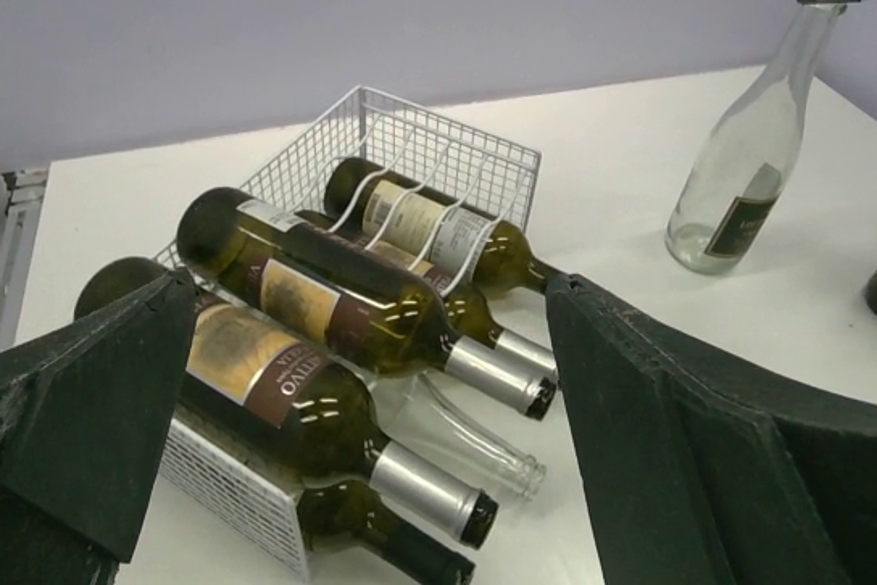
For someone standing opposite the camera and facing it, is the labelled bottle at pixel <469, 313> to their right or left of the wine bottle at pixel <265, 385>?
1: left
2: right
1
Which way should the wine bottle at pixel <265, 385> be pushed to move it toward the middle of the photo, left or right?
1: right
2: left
1
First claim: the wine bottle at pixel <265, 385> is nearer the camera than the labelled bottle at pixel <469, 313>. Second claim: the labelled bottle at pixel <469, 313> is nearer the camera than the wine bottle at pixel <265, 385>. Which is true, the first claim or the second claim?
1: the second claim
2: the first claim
2
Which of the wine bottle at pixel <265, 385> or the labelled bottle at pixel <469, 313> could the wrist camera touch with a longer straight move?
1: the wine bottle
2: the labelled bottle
2
